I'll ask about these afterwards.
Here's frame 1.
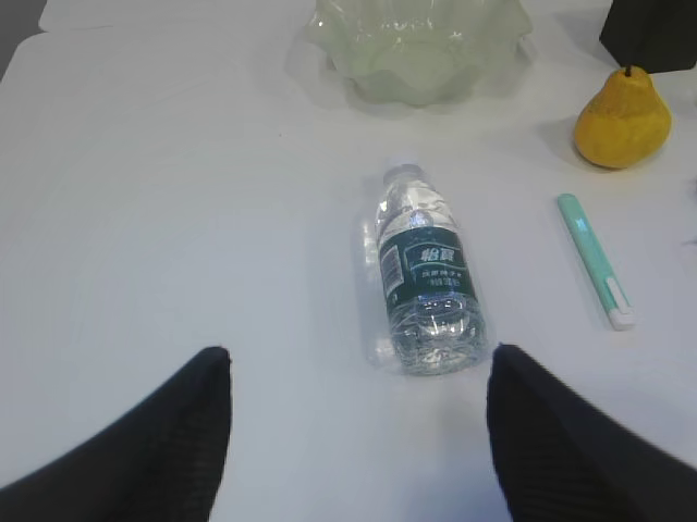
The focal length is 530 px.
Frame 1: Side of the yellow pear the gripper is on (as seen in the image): left
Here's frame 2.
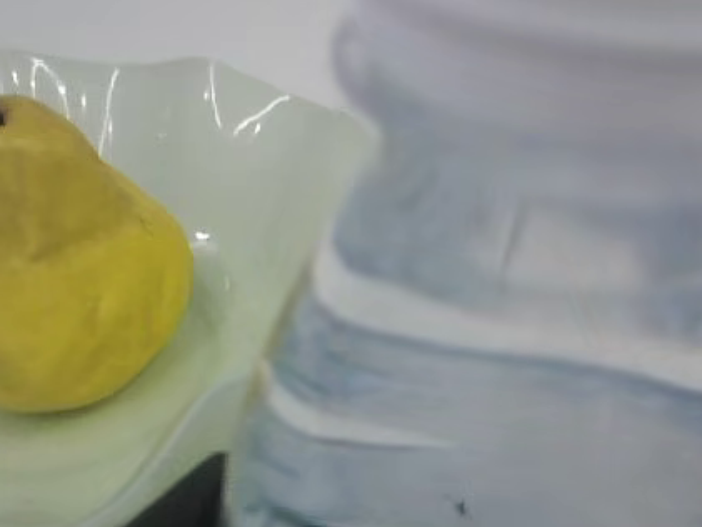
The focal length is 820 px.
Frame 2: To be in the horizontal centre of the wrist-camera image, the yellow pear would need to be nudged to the right.
